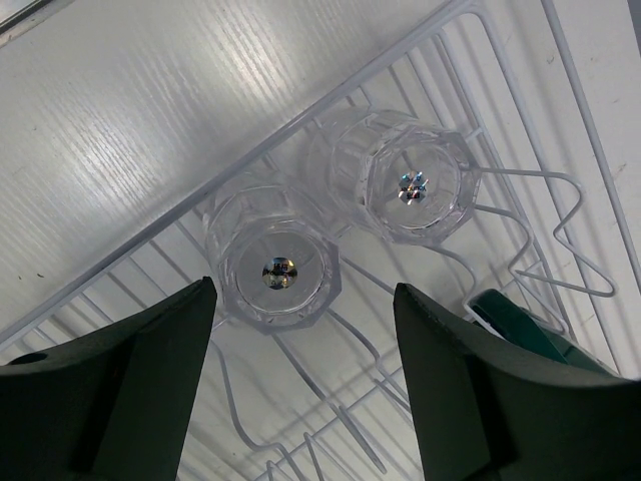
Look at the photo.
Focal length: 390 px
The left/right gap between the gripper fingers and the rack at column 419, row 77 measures 6.3 cm right.
